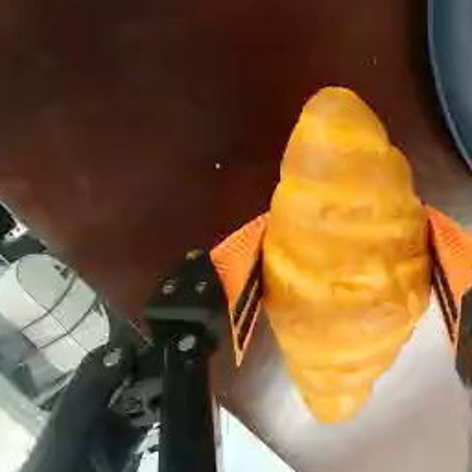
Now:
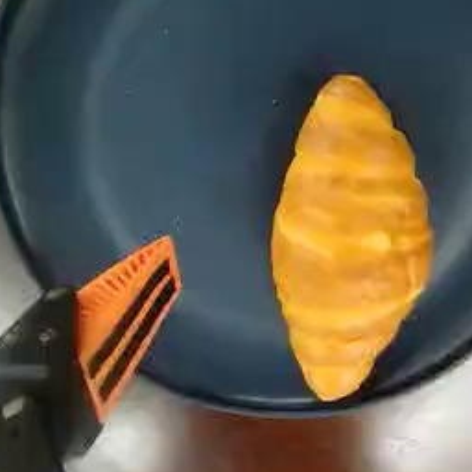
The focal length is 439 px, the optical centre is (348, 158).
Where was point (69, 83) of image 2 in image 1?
out of view
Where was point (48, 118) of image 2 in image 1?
out of view
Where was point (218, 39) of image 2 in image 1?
out of view
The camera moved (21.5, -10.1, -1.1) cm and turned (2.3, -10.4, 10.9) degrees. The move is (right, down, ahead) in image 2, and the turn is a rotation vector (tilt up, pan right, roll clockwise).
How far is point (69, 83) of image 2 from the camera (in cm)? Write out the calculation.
In image 1: out of view, so can't triangulate
Depth ≈ 19.7 cm
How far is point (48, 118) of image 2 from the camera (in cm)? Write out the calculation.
In image 1: out of view, so can't triangulate
Depth ≈ 19.8 cm
